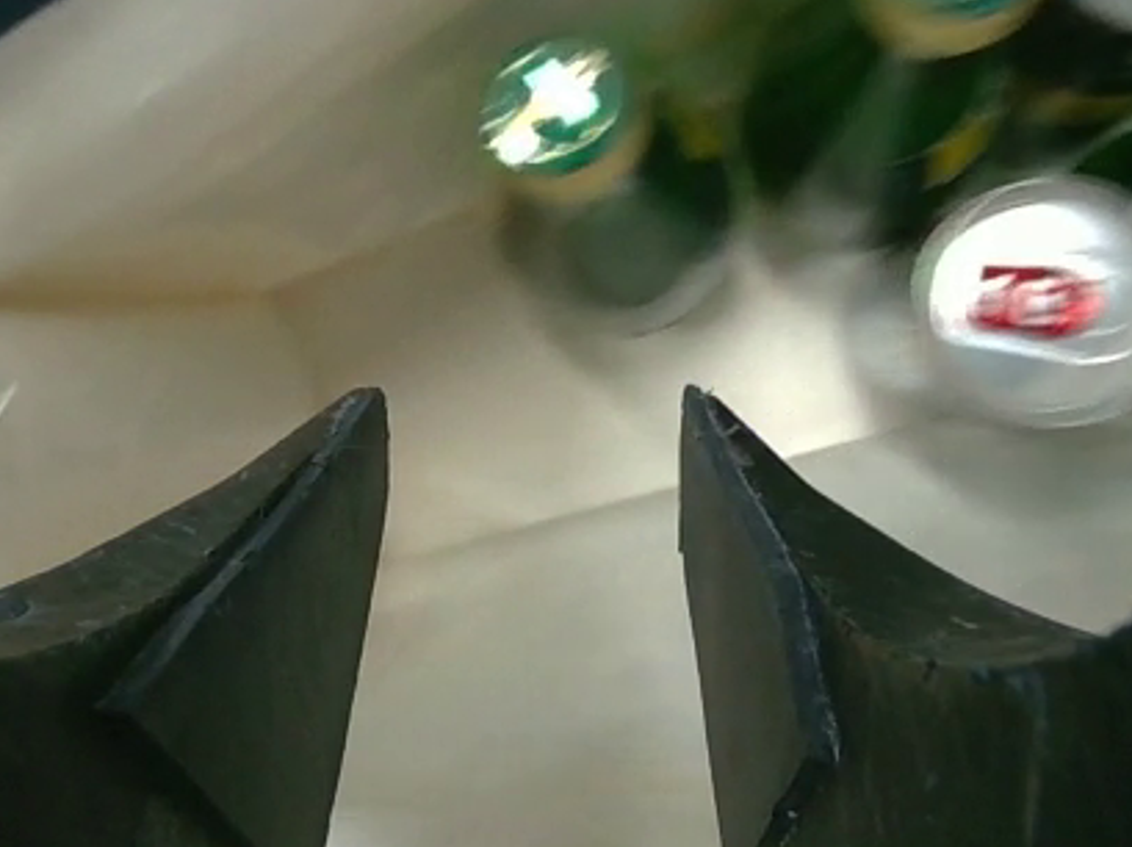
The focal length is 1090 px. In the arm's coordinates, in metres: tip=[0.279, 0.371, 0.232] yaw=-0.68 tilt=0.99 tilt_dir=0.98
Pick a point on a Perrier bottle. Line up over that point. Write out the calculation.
Perrier bottle: at (873, 106)
Where the gripper would land: (646, 404)
Offset right in the picture ≈ 0.058 m
Offset up in the picture ≈ 0.065 m
Picture right, in the arm's axes = (cos(yaw), sin(yaw)) = (cos(-0.68), sin(-0.68)) = (0.778, -0.629)
Picture up, in the arm's axes = (-sin(yaw), cos(yaw)) = (0.629, 0.778)
Move = offset right * picture right + offset up * picture up = 0.058 * (0.778, -0.629) + 0.065 * (0.629, 0.778) = (0.086, 0.014) m
Goal = tip + move = (0.279, 0.371) + (0.086, 0.014) = (0.365, 0.385) m
Length of the move = sqrt(0.086^2 + 0.014^2) = 0.087 m
Already lined up (within 0.02 m)? 0.087 >= 0.02, so no
